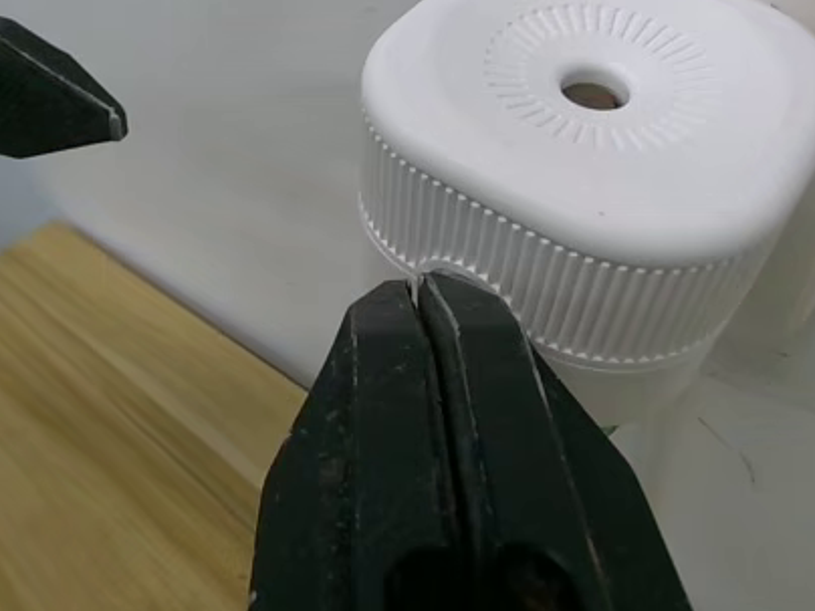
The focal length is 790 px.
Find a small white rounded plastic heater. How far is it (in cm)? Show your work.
Position in the image: (600, 128)
Edge pixels: (396, 24), (762, 265)
Apparent span = √((762 - 396)² + (265 - 24)²) = 438 px
Real span ≈ 5.8 cm
Distance from the camera = focal length × real span / apparent span = 790 × 5.8 / 438 = 10.5 cm
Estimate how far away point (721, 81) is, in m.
0.106
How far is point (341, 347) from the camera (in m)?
0.079
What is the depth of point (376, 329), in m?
0.080
